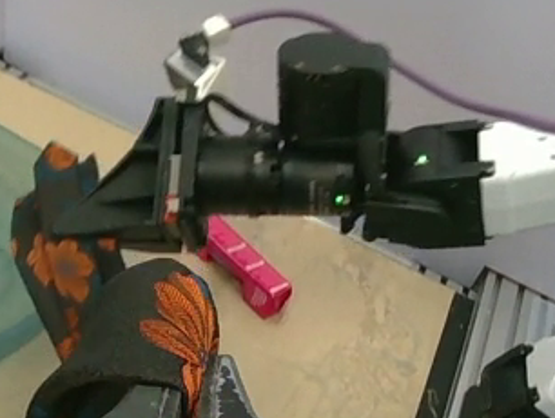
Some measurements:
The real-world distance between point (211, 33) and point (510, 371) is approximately 372 millimetres.
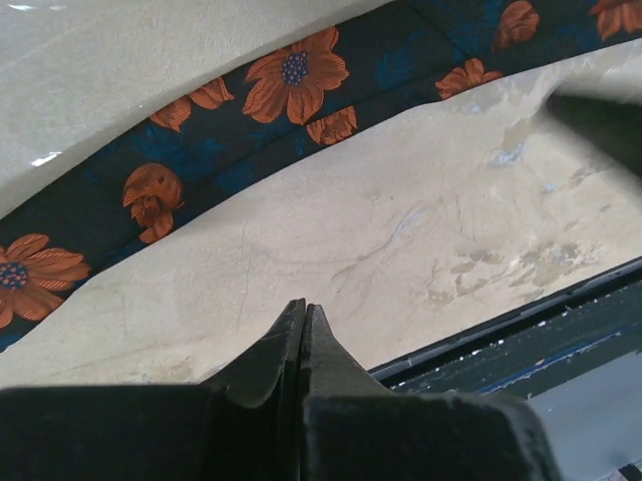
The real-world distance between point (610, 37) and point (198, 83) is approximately 202 millimetres.
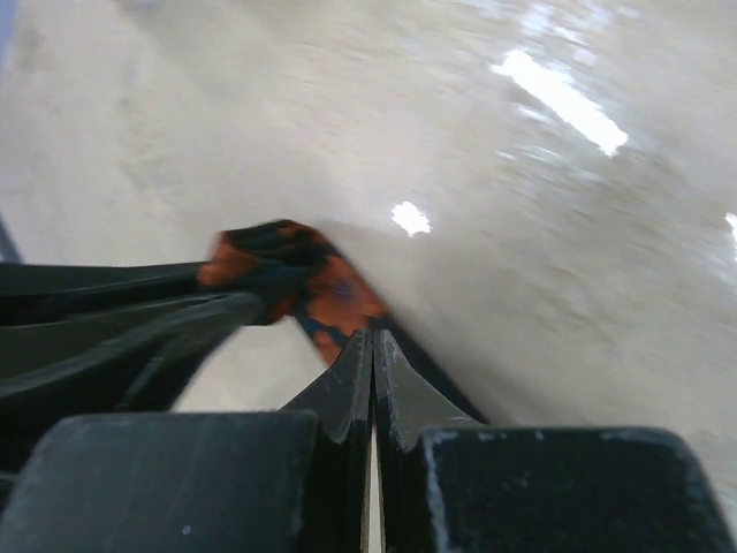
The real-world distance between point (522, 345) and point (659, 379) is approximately 44 millimetres.
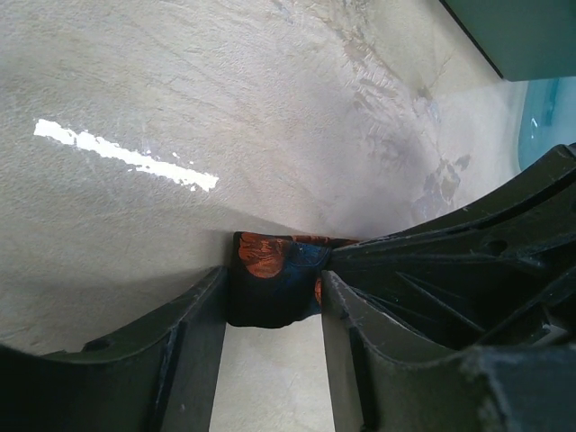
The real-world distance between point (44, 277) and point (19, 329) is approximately 16 millimetres.
